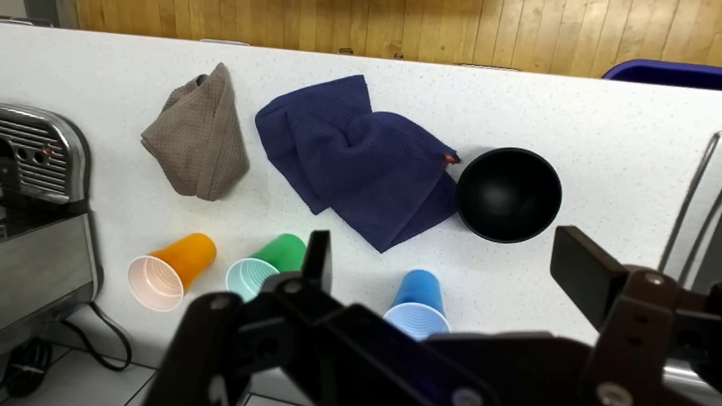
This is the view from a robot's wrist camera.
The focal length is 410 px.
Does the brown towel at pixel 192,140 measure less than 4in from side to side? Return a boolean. False
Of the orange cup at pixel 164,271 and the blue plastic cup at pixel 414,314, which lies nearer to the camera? blue plastic cup
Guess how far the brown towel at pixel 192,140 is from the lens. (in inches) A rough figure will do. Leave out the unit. 23
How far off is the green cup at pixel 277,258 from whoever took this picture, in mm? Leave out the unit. 593
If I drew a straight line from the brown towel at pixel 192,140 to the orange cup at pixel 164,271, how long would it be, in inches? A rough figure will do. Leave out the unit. 8
